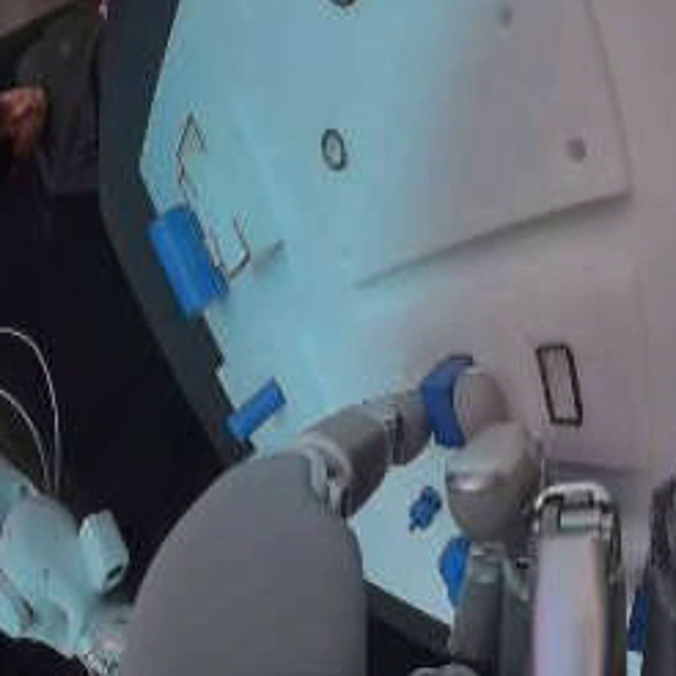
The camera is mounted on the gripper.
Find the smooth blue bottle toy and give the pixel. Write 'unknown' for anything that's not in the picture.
unknown
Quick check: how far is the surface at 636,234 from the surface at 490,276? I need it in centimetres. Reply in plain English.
Looks like 4.5 cm.
